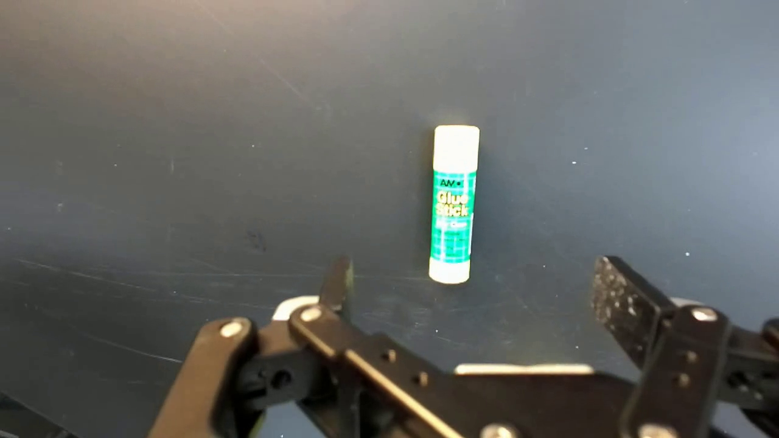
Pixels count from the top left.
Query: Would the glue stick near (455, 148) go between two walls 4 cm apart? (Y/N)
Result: Y
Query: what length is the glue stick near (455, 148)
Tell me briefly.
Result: The true length of the glue stick near (455, 148), not its pixel size, is 12 cm.
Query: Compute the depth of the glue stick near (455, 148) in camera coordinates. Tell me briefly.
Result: The glue stick near (455, 148) has a depth from the camera of 31 cm.
